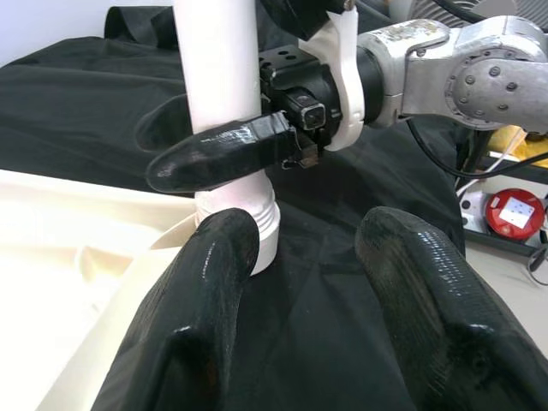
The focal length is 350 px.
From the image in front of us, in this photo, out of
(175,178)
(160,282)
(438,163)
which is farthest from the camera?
(438,163)

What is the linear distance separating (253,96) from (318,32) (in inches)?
1.77

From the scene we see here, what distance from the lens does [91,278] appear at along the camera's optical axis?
227 millimetres

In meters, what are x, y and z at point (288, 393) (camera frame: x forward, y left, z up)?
(0.202, -0.007, -0.108)

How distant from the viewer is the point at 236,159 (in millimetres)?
157

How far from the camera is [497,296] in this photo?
0.204 feet

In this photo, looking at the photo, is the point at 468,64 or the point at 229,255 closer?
the point at 229,255

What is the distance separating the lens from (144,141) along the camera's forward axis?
0.200 m

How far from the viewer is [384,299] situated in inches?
3.15

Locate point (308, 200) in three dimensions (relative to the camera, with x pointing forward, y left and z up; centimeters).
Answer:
(31.0, -2.9, 0.5)

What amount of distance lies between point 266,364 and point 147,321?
174 millimetres

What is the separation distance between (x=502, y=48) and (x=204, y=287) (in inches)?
8.03

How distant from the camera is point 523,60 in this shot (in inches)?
7.17

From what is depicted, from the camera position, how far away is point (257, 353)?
22.1 centimetres

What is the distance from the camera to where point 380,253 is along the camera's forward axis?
84mm

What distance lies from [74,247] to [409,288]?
0.765ft

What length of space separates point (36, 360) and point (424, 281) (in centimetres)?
21.9

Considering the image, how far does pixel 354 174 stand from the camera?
331mm

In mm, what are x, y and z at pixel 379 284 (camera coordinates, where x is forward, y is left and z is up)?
(83, -25, -19)

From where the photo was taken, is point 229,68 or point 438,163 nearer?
point 229,68

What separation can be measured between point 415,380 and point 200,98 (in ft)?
0.475

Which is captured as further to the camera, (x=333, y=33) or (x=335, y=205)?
(x=335, y=205)

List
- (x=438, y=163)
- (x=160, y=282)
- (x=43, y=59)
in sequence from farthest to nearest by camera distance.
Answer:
1. (x=43, y=59)
2. (x=438, y=163)
3. (x=160, y=282)
